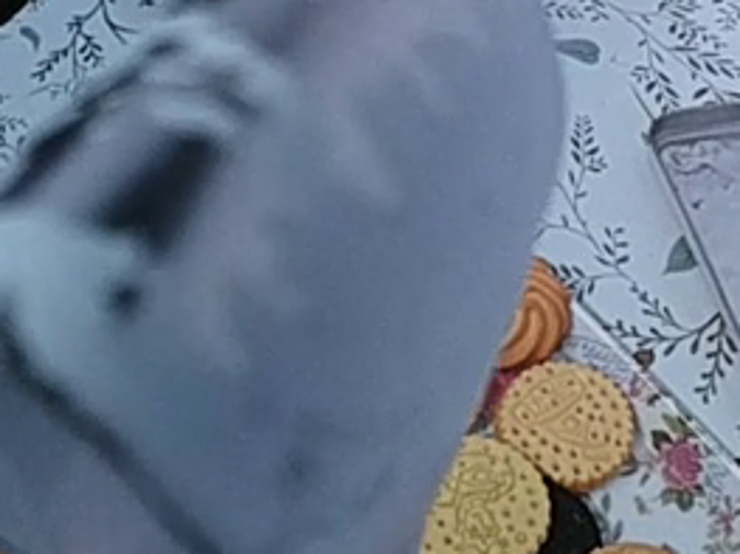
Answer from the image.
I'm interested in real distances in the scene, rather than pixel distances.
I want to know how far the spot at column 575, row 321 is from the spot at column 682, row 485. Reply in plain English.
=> As the crow flies, the spot at column 575, row 321 to the spot at column 682, row 485 is 69mm.
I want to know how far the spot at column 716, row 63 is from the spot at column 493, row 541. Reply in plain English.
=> As the crow flies, the spot at column 716, row 63 to the spot at column 493, row 541 is 289mm.
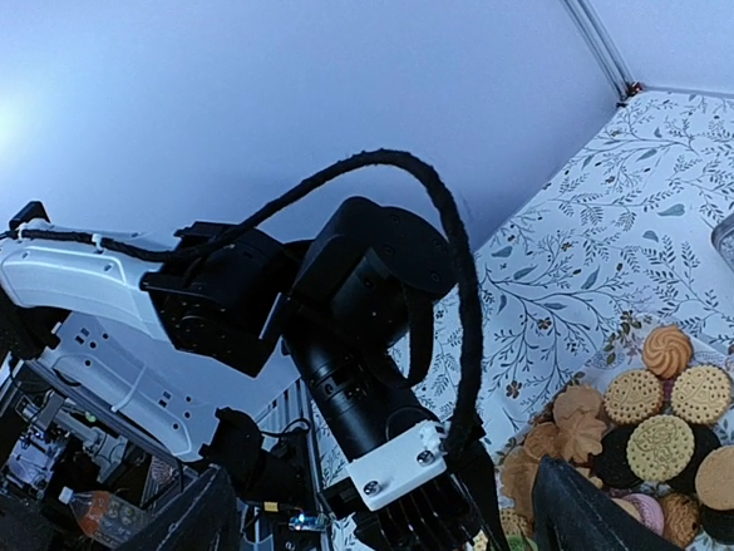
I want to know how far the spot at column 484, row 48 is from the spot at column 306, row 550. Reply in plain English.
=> As the crow flies, the spot at column 484, row 48 to the spot at column 306, row 550 is 687mm.
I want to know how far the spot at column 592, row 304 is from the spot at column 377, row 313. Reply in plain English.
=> As the crow flies, the spot at column 592, row 304 to the spot at column 377, row 313 is 265mm.
